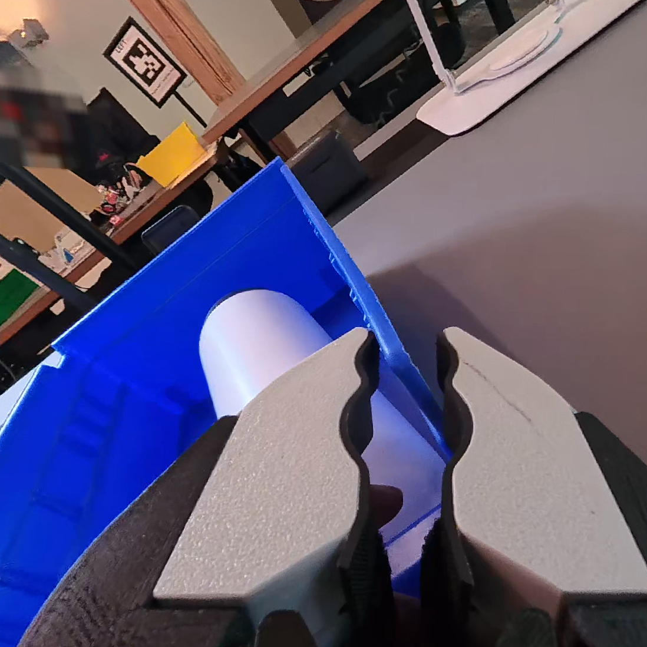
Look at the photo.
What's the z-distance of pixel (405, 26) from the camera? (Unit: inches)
63.2 inches
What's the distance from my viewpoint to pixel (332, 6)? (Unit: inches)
88.1 inches
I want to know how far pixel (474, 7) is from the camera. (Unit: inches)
162.4 inches
